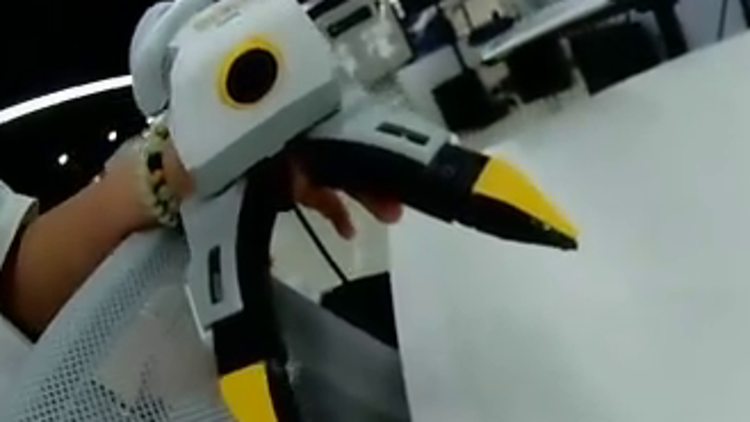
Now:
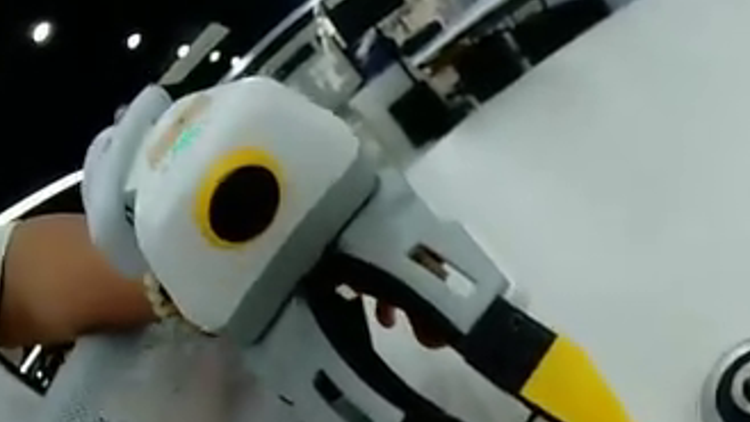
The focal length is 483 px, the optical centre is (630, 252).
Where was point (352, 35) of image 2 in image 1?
[412, 8]
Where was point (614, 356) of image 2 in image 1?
out of view
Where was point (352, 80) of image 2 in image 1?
[402, 53]
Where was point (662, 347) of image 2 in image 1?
out of view
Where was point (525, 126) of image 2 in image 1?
[590, 151]
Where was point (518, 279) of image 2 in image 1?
[573, 324]
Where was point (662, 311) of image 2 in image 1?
[735, 400]
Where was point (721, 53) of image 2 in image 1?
out of view
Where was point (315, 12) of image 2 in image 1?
out of view
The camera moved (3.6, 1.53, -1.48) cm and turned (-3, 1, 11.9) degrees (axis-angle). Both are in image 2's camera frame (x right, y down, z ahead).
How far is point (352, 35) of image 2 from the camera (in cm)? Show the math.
Same point in image 1: (412, 8)
Lens distortion: too large to triangulate
Estimated depth ≈ 272.3 cm
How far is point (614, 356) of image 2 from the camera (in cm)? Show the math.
Same point in image 1: out of view, so can't triangulate
Estimated depth ≈ 19.6 cm
